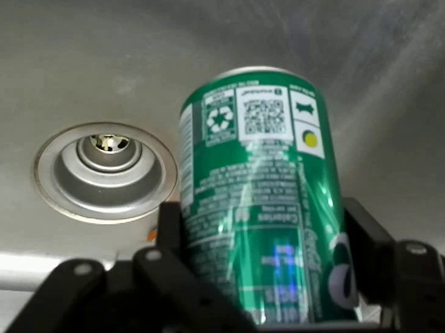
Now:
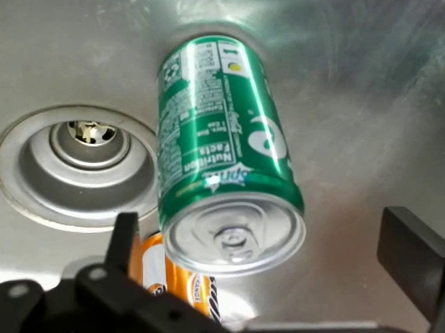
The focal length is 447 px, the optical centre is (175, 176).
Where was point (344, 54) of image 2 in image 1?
hidden
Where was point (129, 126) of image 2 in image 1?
[143, 139]
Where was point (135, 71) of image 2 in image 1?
[151, 97]
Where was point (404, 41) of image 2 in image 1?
[352, 78]
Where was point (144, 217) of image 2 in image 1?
[152, 211]
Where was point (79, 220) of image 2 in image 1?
[99, 214]
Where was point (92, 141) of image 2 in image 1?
[109, 149]
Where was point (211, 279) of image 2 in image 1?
hidden
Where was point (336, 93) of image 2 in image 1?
hidden
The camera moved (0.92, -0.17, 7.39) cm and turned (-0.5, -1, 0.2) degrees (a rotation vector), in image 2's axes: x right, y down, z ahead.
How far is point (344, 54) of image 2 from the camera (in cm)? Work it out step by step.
Match in image 1: hidden, so can't triangulate
Depth ~ 23.2 cm
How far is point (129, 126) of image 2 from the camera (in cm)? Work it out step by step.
Match in image 1: (143, 139)
Lens distortion: small
Without the rotation = (143, 139) rotated by (0.5, 1, -0.2) degrees = (151, 135)
Shift in x = 151 - 129 = 22 px
Pixels from centre = 151 - 175 = -24 px
Depth = (focal length * move right - pixels from centre * move ahead) / shift = (447 * 0.92 - (-24) * 7.39) / 22 = (411.24 - (-177.36)) / 22 = 588.6 / 22 = 26.8 cm
